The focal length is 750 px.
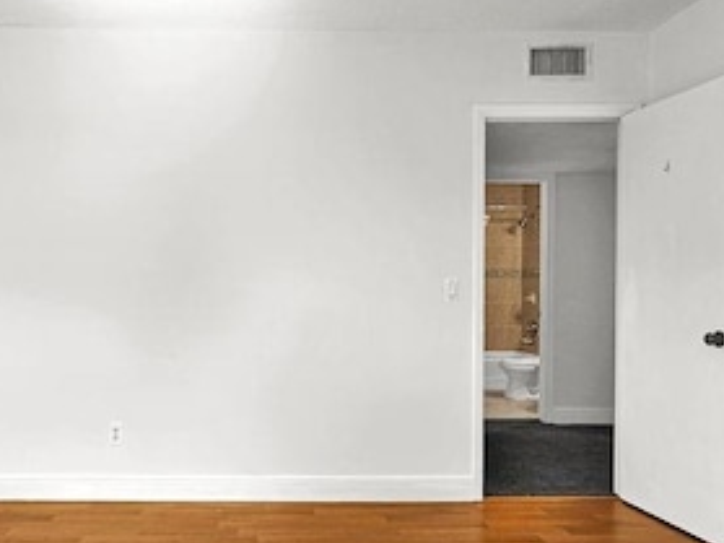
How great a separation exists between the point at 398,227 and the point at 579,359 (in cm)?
322

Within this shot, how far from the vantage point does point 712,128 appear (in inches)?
142

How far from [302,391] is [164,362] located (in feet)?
2.52

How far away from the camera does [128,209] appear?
3991mm

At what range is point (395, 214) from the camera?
13.7ft

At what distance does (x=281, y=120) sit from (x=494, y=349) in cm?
557

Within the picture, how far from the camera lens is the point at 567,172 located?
22.4 feet

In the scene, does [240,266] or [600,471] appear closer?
[240,266]

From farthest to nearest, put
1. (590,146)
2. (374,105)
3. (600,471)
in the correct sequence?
(590,146) → (600,471) → (374,105)

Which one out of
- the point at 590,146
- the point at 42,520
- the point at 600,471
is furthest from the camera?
the point at 590,146

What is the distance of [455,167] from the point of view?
4212 mm

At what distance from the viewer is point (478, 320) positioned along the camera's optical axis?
4.19m

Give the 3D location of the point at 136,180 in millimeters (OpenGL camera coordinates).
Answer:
(-1235, 491, -3998)

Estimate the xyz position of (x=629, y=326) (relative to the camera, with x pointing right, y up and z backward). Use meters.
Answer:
(1.40, -0.30, -4.23)

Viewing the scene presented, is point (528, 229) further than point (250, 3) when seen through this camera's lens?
Yes

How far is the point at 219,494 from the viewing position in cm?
398

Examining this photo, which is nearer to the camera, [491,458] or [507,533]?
[507,533]

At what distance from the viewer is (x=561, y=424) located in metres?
6.63

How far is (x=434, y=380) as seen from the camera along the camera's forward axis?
4167 millimetres

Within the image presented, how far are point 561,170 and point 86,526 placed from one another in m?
4.90

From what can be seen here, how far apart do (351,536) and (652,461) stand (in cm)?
162

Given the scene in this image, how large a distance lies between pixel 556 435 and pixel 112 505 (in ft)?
12.0

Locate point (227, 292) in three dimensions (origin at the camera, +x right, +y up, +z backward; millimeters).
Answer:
(-746, -116, -4047)
